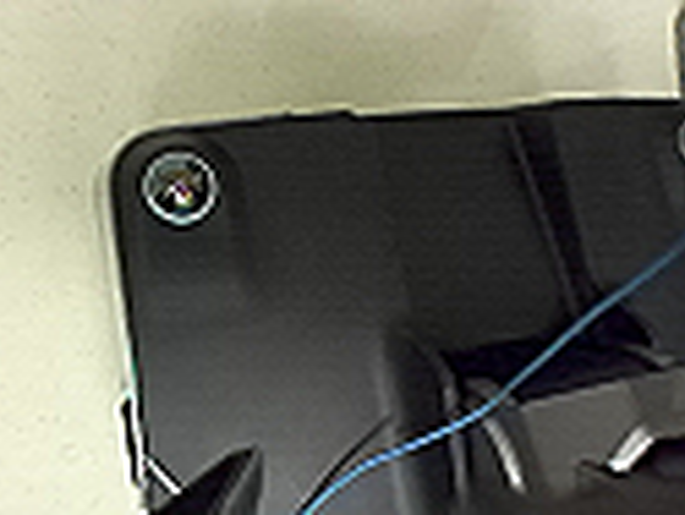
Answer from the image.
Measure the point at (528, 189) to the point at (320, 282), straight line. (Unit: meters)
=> About 0.258 m
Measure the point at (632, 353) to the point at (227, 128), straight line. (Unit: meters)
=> About 0.375 m
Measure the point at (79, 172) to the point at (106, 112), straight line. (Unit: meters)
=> About 0.085 m
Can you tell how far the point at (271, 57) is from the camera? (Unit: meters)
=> About 0.697 m
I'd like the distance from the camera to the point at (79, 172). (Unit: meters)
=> About 0.615 m
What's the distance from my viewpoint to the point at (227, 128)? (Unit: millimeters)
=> About 397 mm
